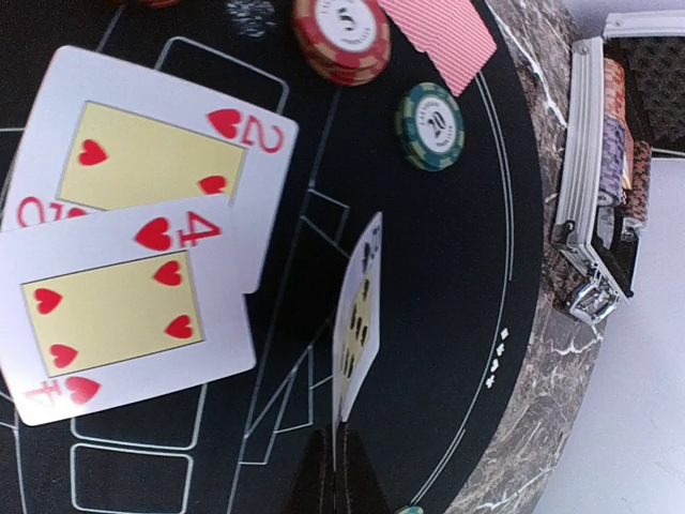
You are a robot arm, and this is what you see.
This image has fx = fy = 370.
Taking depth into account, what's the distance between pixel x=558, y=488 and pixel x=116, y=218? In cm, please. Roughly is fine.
Estimated: 60 cm.
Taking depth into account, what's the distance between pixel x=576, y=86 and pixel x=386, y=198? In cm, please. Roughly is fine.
Estimated: 25 cm.
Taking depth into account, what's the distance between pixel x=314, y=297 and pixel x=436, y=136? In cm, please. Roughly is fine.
Estimated: 9 cm.
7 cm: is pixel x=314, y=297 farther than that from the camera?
Yes
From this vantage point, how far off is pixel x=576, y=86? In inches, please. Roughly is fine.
10 in.
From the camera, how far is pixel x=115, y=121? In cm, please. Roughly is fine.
The camera is 9 cm from pixel x=115, y=121.
